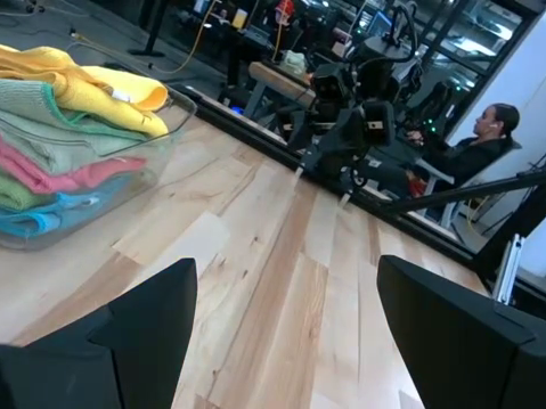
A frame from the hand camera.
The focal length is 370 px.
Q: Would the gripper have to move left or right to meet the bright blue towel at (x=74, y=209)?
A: left
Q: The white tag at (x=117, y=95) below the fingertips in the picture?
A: no
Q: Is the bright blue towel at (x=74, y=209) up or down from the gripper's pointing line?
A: down
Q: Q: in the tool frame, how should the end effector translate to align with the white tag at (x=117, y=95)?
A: left by 5.0 inches / up by 1.5 inches
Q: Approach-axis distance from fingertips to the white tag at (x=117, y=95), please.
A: 9.4 inches
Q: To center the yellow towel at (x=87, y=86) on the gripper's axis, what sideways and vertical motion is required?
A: left by 5.7 inches / up by 1.9 inches
